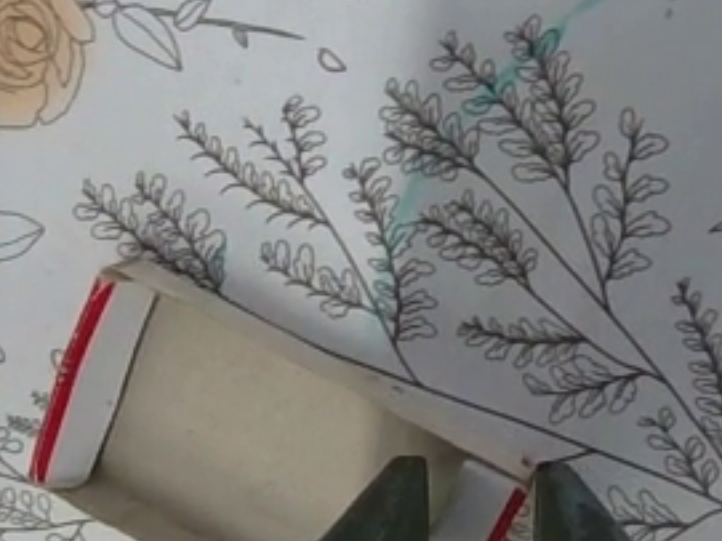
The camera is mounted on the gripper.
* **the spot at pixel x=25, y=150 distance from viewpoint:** 165 mm
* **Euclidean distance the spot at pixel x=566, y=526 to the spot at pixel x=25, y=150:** 101 mm
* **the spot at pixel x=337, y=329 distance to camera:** 154 mm
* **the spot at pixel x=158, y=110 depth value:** 157 mm
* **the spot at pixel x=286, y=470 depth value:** 158 mm
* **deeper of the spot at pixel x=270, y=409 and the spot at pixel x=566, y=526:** the spot at pixel x=270, y=409
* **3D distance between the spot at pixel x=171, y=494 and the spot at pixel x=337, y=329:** 39 mm
